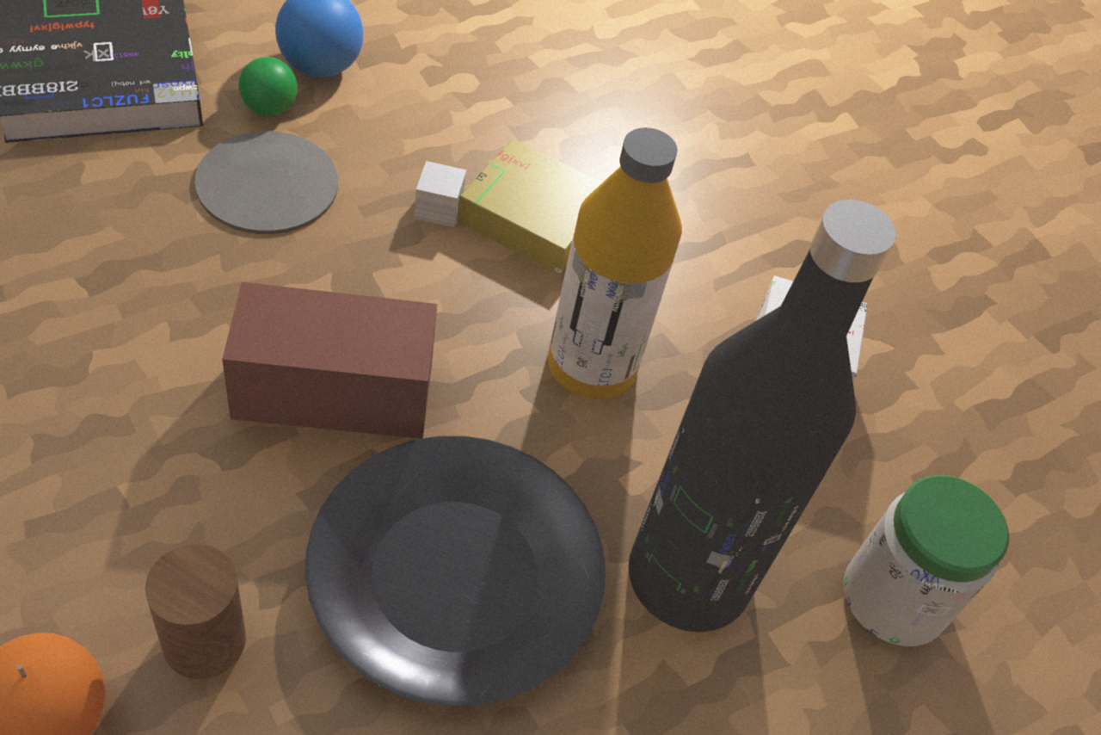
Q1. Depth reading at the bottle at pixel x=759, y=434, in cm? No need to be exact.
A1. 55

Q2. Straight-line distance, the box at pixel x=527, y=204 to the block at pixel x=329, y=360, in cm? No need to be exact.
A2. 22

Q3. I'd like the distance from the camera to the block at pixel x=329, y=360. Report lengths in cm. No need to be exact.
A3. 70

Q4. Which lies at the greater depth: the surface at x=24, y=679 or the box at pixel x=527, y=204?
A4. box at pixel x=527, y=204

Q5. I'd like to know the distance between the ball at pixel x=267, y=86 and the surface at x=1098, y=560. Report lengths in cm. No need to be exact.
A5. 65

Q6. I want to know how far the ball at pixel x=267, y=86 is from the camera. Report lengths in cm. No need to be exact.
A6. 88

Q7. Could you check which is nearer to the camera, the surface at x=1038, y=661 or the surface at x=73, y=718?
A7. surface at x=73, y=718

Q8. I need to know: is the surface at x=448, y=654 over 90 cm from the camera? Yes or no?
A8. No.

